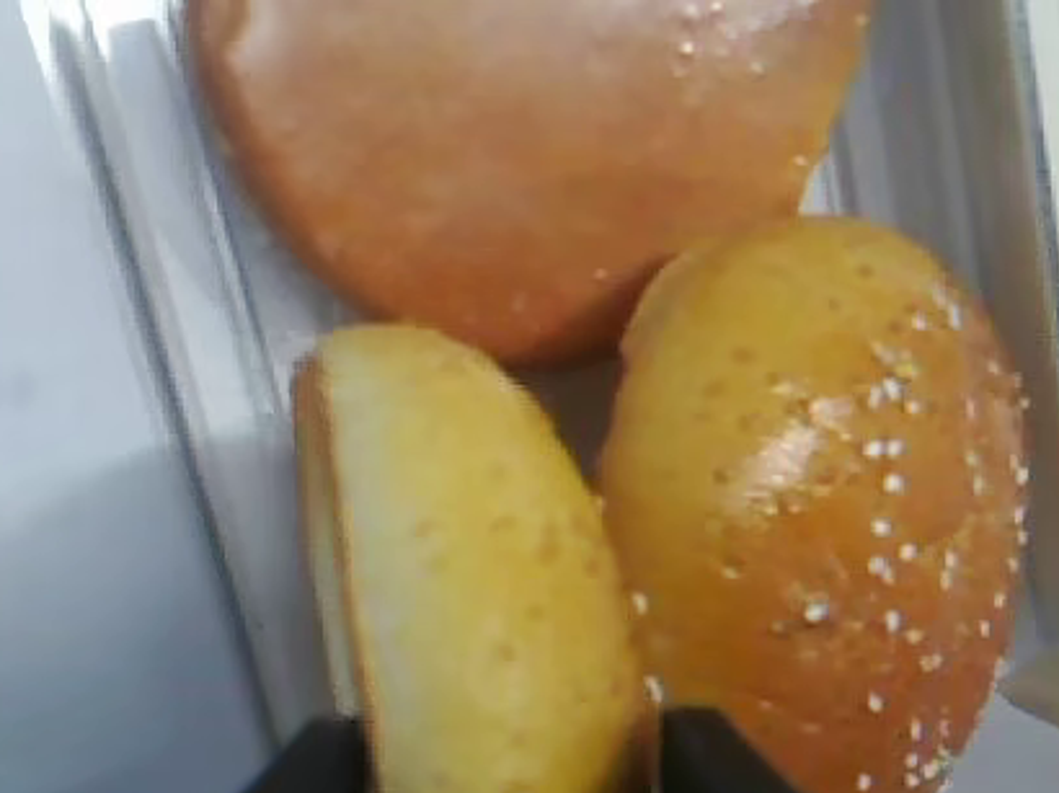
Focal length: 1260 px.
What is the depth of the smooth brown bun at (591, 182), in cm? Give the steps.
Actual size ≈ 7.7 cm
Opposite edges: (249, 182), (804, 182)
Apparent size = 804 - 249 = 555 px
Depth = focal length * actual size / apparent size = 1260 * 7.7 / 555 = 17.5 cm
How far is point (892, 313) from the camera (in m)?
0.148
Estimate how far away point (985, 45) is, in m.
0.192
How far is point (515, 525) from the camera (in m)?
0.112
